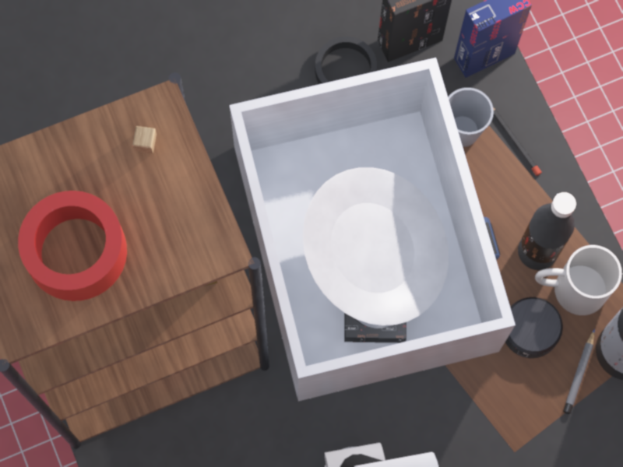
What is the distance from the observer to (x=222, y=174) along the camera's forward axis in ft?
7.391

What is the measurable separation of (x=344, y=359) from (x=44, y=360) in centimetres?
41.9

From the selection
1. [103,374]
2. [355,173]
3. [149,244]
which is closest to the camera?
[149,244]

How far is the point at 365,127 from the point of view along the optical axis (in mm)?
2273

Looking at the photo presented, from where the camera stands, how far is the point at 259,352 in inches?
81.01

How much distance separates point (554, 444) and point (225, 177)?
621 millimetres

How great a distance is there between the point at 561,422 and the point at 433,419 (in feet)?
0.604

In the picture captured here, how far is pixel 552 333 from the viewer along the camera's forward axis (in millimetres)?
2151

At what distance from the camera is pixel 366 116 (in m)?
2.243

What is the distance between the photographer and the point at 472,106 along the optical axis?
2245mm

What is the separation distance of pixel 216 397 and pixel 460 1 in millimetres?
724

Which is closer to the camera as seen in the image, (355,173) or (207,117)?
(355,173)

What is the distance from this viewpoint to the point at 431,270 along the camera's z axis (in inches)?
84.16

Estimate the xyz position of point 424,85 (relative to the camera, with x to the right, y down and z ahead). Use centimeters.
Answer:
(16.3, -21.5, 217.9)

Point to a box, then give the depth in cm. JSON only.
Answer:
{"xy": [490, 33], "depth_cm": 217.0}

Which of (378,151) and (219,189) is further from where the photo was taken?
(378,151)

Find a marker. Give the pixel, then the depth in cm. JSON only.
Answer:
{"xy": [579, 374], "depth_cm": 215.9}

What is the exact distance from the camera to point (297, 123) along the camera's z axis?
2199 mm

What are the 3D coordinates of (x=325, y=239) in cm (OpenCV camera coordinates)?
(2.0, 0.8, 208.6)
